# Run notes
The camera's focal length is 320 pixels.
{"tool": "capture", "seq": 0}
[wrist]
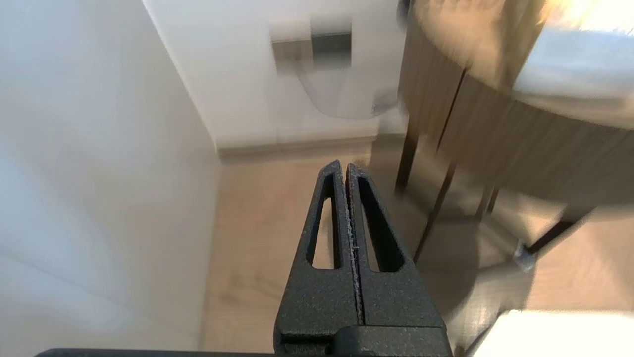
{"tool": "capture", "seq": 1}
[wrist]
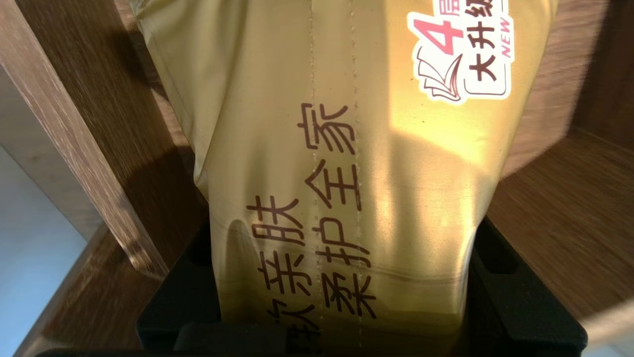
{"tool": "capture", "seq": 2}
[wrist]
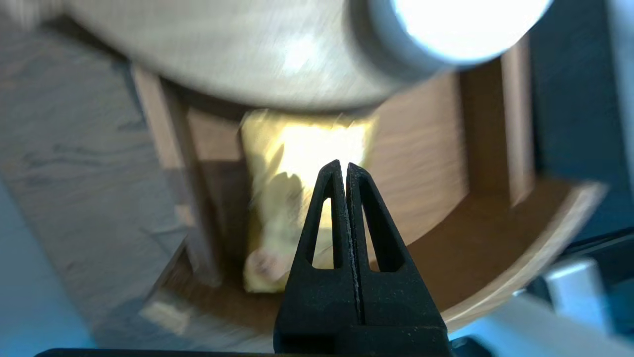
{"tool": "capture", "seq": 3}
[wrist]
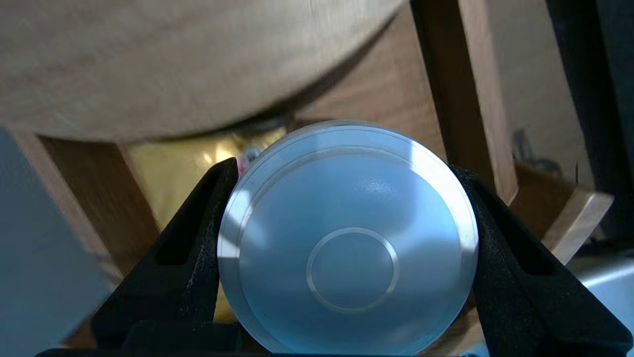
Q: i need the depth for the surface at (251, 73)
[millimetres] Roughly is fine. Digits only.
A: 161
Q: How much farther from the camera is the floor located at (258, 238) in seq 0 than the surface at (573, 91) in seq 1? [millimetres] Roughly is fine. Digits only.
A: 654
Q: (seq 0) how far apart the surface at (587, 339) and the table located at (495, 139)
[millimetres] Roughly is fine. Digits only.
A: 361
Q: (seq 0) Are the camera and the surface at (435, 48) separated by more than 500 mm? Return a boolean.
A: False
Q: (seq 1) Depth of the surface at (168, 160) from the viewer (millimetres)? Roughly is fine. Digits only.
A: 173
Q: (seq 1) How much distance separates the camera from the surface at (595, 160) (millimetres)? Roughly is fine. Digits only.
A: 195
